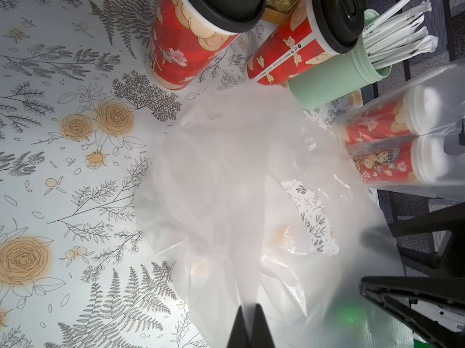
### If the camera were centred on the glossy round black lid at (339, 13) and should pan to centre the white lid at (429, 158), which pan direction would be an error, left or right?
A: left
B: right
A

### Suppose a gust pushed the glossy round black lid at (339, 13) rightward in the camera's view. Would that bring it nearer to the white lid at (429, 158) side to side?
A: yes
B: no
A

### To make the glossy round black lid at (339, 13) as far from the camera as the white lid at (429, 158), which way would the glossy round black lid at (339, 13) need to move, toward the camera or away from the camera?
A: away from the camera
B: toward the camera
A

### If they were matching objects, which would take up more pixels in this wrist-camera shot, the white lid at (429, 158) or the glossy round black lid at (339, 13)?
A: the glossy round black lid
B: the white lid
A

